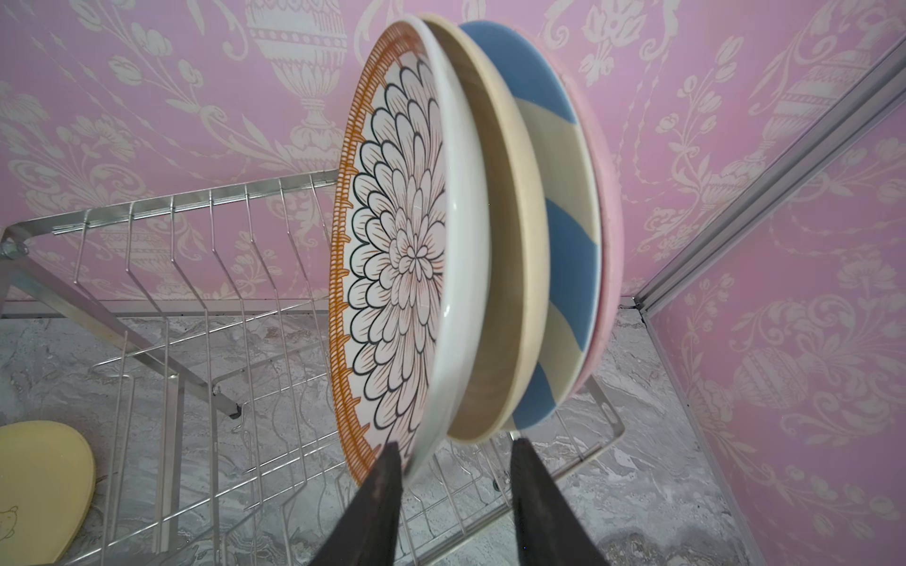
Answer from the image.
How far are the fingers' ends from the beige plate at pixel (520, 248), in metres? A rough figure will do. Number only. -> 0.06
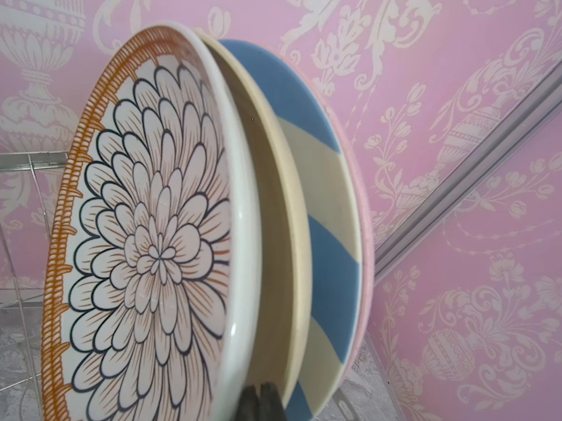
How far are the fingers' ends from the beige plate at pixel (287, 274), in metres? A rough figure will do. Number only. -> 0.04
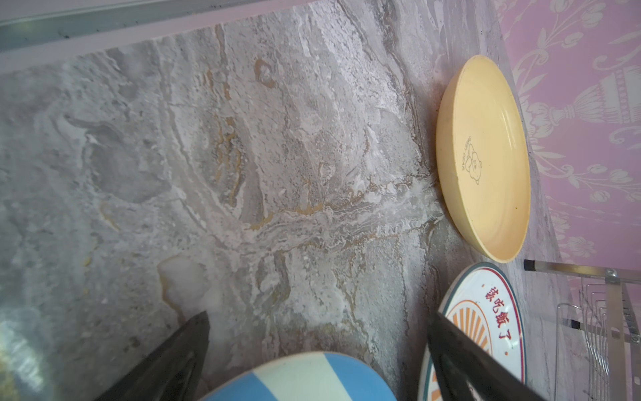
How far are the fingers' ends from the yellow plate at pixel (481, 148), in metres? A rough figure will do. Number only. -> 0.29
